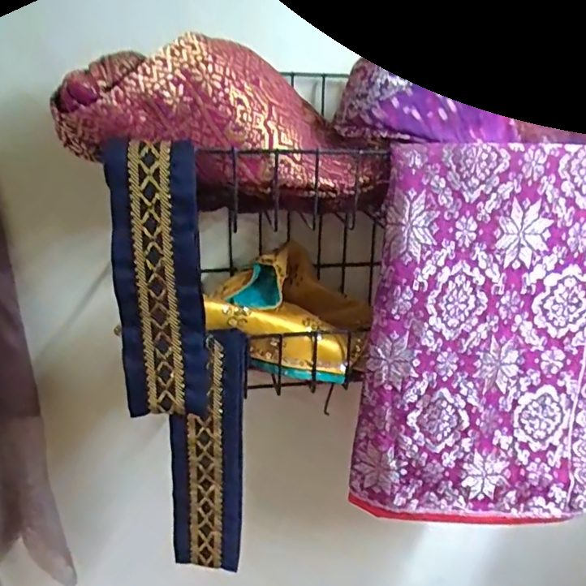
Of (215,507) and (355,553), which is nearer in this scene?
(215,507)

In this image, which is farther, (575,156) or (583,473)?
(583,473)

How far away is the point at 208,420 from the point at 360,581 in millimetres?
414

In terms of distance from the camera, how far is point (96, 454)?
0.469 m

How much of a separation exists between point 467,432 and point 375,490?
0.290 feet

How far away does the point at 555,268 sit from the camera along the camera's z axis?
36.9 centimetres

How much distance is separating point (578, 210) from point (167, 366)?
30.3 centimetres

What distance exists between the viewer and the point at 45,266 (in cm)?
42.2

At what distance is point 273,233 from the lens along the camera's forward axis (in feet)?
1.483

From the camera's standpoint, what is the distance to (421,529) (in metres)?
0.620

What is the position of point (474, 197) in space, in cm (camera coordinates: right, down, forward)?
(12.3, -6.5, 34.4)

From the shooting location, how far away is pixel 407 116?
33.5 cm

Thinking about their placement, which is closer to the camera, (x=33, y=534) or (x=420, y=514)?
(x=420, y=514)

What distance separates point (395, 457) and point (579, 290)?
0.186 metres

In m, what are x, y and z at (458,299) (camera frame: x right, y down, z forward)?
(0.119, 0.004, 0.363)

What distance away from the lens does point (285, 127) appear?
336 mm

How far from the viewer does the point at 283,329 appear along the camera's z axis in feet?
1.192

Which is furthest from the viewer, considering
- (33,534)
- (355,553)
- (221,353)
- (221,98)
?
(355,553)

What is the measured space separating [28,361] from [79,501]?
0.484ft

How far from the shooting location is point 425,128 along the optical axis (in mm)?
339

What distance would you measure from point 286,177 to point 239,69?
0.076 m

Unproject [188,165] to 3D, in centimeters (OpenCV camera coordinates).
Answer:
(-6.3, -7.6, 30.5)

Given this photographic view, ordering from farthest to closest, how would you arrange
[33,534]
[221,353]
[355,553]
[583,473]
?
[355,553] → [33,534] → [583,473] → [221,353]
